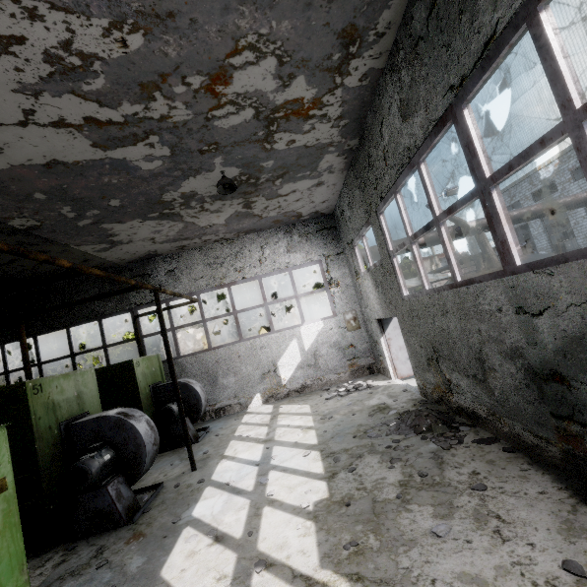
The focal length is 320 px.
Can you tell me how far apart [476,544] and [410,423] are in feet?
11.2

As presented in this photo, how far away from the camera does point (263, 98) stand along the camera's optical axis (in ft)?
19.1

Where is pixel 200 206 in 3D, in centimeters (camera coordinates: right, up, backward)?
(-282, 266, -957)

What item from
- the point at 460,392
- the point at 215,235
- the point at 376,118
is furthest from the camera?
the point at 215,235

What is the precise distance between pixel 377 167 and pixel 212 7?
456 cm

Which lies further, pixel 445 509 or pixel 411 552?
pixel 445 509

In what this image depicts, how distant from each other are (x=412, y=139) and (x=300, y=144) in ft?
9.86

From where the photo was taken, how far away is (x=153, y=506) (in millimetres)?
6303

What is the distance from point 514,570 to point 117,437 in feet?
22.0

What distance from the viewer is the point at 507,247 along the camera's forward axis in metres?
3.99

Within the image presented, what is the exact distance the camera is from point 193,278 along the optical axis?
13.1 meters

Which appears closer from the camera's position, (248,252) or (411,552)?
(411,552)

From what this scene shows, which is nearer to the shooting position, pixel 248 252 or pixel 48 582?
pixel 48 582

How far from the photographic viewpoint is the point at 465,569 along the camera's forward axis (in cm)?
308

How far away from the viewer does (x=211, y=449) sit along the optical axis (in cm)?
882

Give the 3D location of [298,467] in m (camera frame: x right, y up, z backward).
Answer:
(0.11, -3.42, -6.26)

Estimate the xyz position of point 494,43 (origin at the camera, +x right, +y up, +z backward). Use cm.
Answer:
(221, 274, -337)

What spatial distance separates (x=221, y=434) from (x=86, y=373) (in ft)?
14.4

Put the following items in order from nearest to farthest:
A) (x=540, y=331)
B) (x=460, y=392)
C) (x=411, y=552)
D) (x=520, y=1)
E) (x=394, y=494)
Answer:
(x=520, y=1) < (x=411, y=552) < (x=540, y=331) < (x=394, y=494) < (x=460, y=392)

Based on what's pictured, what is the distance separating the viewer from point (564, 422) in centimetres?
378

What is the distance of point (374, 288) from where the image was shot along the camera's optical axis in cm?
1015

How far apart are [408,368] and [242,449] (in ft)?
20.0

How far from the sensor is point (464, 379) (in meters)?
5.93
